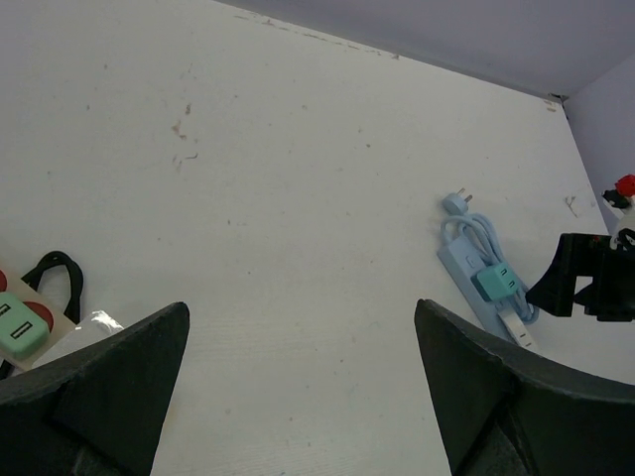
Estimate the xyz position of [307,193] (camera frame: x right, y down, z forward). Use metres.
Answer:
(-0.022, -0.061, 0.500)

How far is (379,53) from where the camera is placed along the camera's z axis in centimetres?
66.1

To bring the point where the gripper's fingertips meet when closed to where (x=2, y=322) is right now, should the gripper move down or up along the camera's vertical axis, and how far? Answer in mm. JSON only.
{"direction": "down", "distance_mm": 29}

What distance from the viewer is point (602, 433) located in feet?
0.18

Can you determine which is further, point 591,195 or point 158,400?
point 591,195

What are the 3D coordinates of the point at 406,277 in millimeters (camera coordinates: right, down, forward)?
(110, 48, 517)

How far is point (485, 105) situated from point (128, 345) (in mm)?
786

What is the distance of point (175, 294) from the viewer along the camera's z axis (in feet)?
1.29

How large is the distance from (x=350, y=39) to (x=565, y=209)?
504 mm

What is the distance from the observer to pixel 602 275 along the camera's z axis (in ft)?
1.43

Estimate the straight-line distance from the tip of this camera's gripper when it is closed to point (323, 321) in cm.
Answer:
30.7

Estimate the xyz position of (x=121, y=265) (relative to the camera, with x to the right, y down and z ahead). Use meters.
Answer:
(-0.201, 0.024, 0.382)

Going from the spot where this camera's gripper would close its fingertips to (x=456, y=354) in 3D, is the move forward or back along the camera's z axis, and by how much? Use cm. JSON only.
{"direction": "back", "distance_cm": 4.2}

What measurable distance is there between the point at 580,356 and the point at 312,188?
1.648 feet

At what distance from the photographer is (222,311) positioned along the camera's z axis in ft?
1.33

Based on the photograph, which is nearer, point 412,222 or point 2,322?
point 2,322

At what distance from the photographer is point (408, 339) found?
0.48 meters

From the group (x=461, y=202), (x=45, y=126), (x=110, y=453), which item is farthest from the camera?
(x=461, y=202)

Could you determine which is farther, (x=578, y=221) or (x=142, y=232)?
(x=578, y=221)

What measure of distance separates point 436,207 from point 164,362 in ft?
1.70

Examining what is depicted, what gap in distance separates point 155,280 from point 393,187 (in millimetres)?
343

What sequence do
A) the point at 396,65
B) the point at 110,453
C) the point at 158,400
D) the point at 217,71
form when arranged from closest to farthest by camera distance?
the point at 110,453 < the point at 158,400 < the point at 217,71 < the point at 396,65

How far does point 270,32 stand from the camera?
22.67 inches

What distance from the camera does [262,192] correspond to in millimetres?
474

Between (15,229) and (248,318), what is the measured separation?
0.23 m

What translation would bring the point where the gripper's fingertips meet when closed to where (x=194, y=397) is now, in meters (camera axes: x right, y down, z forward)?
(-0.115, 0.125, 0.219)

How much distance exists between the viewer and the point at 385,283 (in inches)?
19.71
